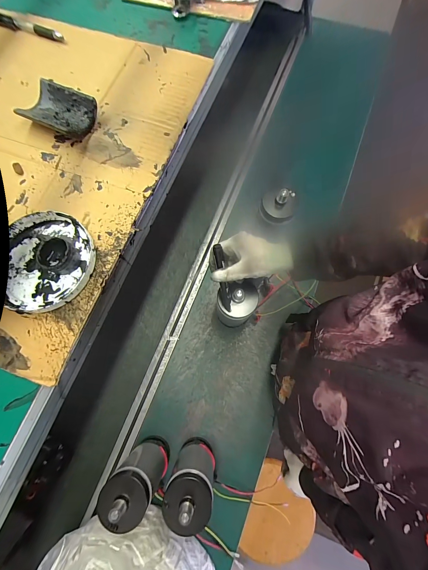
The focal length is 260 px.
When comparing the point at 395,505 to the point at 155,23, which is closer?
the point at 395,505

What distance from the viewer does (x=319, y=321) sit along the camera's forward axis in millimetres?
361

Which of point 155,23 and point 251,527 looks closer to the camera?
point 155,23

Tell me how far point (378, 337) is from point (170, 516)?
407 mm

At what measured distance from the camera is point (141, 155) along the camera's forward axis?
348 mm

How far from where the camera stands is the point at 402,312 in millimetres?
270

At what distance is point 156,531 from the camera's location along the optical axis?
0.496m

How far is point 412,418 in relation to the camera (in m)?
0.196

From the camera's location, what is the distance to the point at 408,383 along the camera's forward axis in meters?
0.210

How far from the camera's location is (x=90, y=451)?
0.609 meters

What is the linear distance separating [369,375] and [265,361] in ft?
1.428

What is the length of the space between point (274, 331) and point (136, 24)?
69.8cm

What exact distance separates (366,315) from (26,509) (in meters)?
0.765

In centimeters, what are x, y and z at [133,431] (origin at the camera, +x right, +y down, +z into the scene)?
(-18.6, 33.9, 59.0)

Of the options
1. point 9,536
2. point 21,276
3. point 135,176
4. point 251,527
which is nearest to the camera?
point 21,276

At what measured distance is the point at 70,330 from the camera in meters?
0.278

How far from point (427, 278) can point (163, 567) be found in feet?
2.062

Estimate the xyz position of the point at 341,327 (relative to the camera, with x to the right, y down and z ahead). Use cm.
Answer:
(16.6, 5.5, 33.3)

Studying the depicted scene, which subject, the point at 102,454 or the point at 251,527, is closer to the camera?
the point at 102,454

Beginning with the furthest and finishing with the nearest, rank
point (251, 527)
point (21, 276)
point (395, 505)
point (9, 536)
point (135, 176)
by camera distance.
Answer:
1. point (251, 527)
2. point (9, 536)
3. point (135, 176)
4. point (21, 276)
5. point (395, 505)

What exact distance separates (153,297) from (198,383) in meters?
0.259

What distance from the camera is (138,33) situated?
0.449 m

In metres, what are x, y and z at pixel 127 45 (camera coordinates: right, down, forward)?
(-0.145, -0.400, 0.427)
